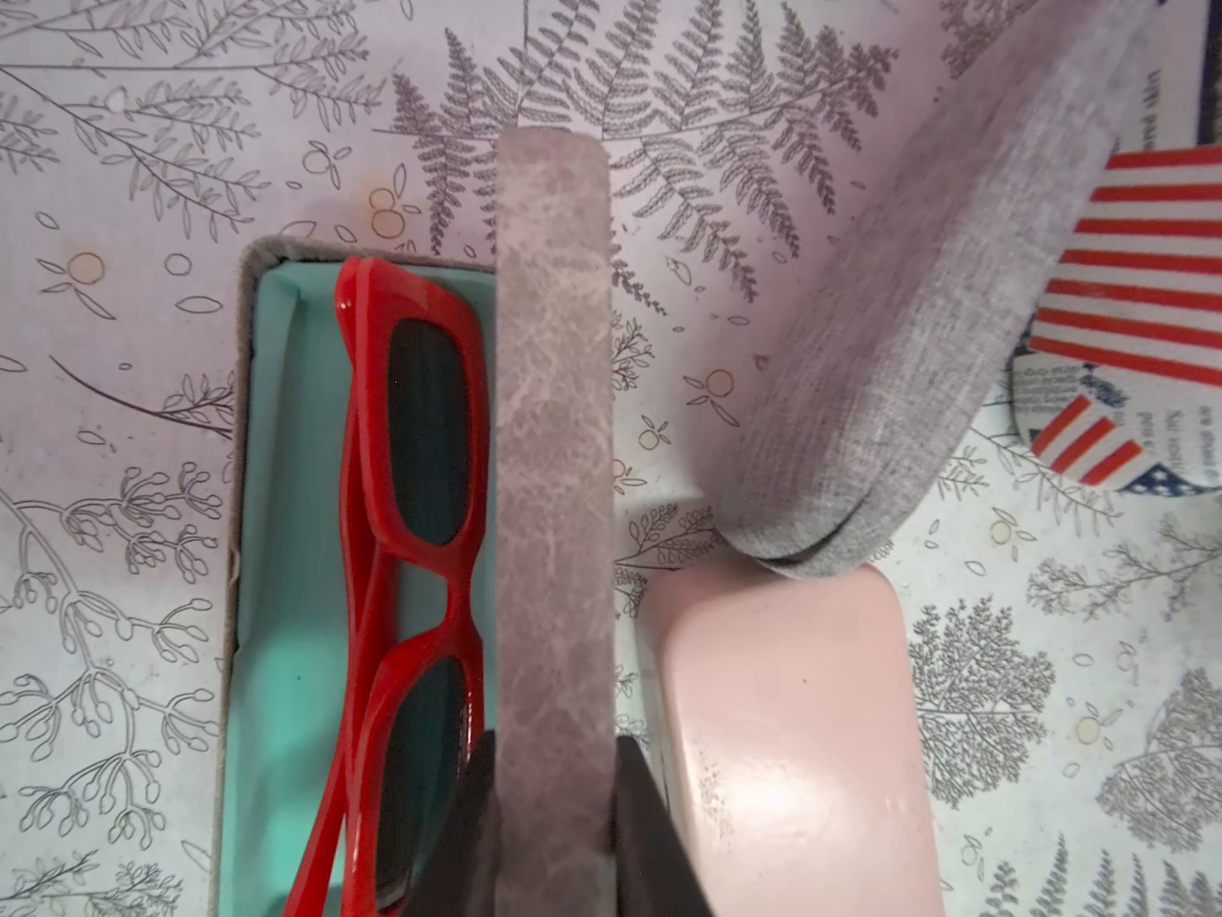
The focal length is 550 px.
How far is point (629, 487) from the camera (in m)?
0.167
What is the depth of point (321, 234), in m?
0.155
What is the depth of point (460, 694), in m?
0.134
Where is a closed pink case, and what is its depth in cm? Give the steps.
Pixel: (789, 742)
Edges: (662, 754), (918, 723)
Size in the image = √((918 - 662)² + (754 - 723)²) = 258 px
Physical size ≈ 6.9 cm
Distance = focal length · physical size / size in the image = 550 · 6.9 / 258 = 14.7 cm
